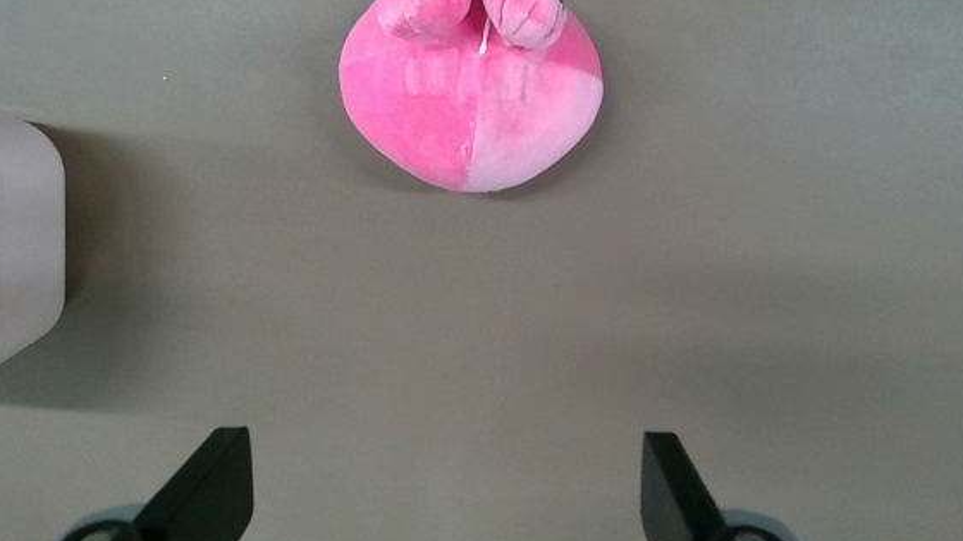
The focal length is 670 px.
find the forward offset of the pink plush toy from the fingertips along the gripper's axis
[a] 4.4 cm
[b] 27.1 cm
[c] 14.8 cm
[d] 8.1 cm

b

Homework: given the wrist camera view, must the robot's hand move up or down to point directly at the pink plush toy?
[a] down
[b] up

b

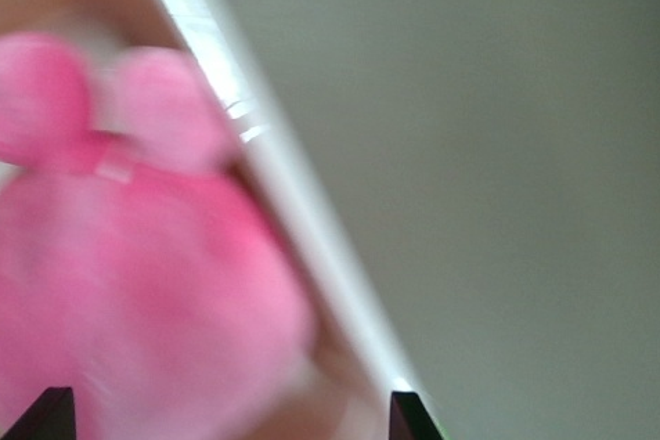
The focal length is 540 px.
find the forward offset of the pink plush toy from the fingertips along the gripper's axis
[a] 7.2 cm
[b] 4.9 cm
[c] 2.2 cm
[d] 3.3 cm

b

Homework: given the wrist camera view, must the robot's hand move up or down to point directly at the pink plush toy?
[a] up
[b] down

a

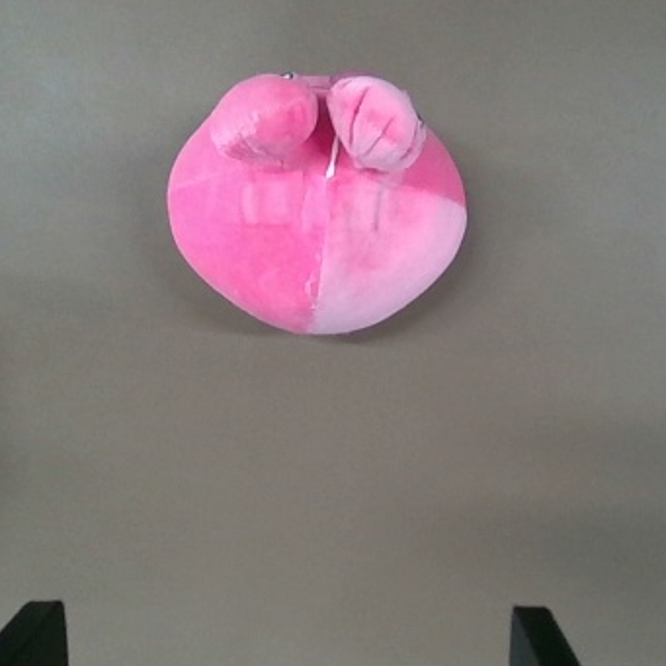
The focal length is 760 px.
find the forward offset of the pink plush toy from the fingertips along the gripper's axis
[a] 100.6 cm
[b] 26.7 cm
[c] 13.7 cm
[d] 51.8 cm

b

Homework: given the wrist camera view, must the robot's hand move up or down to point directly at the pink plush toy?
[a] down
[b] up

b

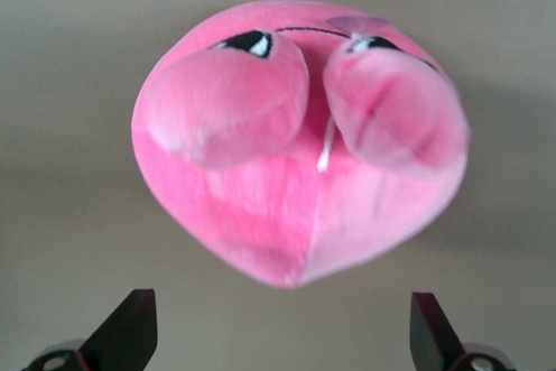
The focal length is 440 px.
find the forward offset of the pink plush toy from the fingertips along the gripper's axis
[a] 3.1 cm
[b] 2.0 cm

b

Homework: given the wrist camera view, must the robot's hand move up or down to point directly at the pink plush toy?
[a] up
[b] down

a

